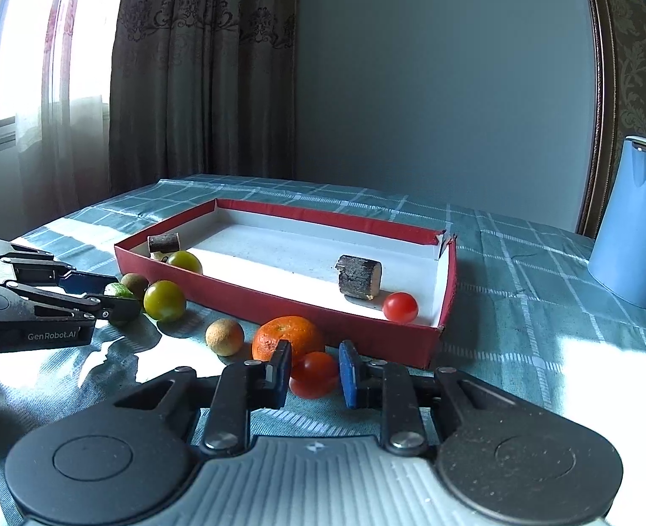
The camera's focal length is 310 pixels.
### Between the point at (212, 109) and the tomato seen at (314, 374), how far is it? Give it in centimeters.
About 116.6 centimeters apart.

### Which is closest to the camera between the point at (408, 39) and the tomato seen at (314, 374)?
Going with the tomato seen at (314, 374).

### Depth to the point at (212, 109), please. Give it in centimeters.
About 103.5 centimeters from the camera.

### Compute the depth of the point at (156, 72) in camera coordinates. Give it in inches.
It's 31.9 inches away.

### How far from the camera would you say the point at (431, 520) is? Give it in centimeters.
It's 3.5 centimeters away.

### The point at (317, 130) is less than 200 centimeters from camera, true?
yes

